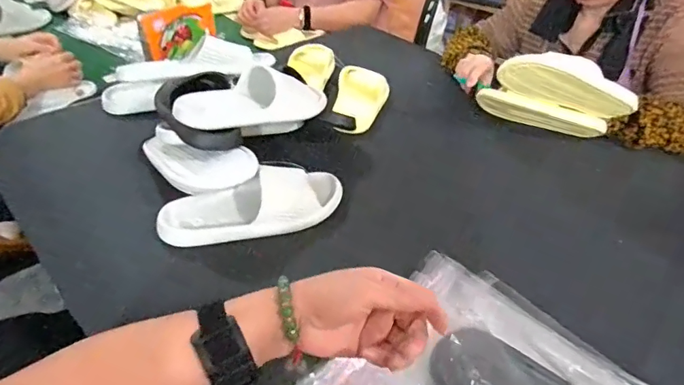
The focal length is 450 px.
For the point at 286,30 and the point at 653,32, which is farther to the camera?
the point at 286,30

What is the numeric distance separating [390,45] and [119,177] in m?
0.81

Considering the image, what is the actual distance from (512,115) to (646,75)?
1.076ft

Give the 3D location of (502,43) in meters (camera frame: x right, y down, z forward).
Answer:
(0.416, -0.384, 1.176)

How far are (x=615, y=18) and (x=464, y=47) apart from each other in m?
0.32

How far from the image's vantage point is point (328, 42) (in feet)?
4.63

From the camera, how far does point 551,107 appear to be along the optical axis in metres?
0.86

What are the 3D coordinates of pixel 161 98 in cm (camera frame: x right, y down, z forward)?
(-28.7, -14.9, 72.2)

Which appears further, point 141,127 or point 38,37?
point 38,37

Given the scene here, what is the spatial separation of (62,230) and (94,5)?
928 mm

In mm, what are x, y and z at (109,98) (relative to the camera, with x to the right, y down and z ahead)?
(-444, -179, 870)

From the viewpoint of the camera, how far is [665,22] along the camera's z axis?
35.57 inches

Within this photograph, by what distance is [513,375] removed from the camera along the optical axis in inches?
16.26

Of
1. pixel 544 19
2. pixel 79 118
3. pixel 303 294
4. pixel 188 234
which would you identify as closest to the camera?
pixel 303 294

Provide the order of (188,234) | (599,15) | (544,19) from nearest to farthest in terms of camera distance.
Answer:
(188,234)
(599,15)
(544,19)

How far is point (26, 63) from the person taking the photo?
101.5cm

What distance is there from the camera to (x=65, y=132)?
2.810 ft

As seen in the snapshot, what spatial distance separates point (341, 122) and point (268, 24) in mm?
724

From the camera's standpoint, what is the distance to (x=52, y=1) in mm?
1490

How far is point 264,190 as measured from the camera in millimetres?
626

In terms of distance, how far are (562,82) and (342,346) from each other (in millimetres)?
620

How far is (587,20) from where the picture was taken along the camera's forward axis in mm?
1009

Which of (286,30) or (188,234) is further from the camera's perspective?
(286,30)
